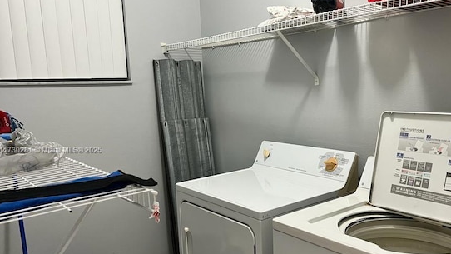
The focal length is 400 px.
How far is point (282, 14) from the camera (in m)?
1.967
